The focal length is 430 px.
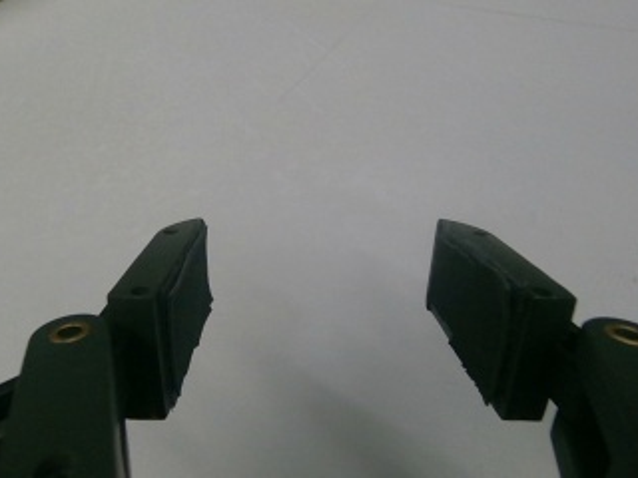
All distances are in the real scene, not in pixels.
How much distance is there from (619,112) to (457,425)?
17.2 cm

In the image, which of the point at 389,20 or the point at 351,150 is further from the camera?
the point at 389,20

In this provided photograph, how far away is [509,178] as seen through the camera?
0.190 metres

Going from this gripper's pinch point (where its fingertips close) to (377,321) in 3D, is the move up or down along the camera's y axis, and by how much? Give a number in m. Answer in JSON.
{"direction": "down", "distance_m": 0.022}

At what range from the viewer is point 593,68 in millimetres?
236

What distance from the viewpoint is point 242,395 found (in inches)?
5.37

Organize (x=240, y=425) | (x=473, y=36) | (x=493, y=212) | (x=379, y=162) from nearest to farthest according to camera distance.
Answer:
(x=240, y=425), (x=493, y=212), (x=379, y=162), (x=473, y=36)

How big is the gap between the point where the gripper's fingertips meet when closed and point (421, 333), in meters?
0.055

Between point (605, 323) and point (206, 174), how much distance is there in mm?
167

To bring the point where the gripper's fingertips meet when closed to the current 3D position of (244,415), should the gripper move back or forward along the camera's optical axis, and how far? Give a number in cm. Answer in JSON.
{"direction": "forward", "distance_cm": 2.0}

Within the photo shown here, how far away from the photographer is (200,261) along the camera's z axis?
0.302 ft

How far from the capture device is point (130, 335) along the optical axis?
0.225ft

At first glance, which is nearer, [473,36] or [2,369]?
[2,369]

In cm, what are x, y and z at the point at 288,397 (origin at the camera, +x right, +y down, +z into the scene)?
(-1.0, 5.0, 13.6)

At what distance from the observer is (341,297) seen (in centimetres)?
15.7

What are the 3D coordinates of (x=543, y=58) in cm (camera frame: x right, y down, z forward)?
(12.1, -9.8, 24.4)

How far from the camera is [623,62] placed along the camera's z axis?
23.8cm

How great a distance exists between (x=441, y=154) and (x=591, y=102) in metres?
0.083

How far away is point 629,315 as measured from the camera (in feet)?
0.487

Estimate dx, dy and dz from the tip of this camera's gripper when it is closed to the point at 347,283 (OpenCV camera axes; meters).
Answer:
(0.011, 0.010, 0.048)

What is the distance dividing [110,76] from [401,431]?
257 mm

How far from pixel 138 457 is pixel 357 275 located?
0.093m

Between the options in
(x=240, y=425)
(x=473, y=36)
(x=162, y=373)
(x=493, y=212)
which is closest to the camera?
(x=162, y=373)

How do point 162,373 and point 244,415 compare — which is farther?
point 244,415

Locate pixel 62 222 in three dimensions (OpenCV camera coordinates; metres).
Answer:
(-0.116, -0.008, 0.187)

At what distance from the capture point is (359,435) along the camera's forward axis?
12.8cm

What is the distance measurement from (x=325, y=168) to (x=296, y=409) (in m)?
0.108
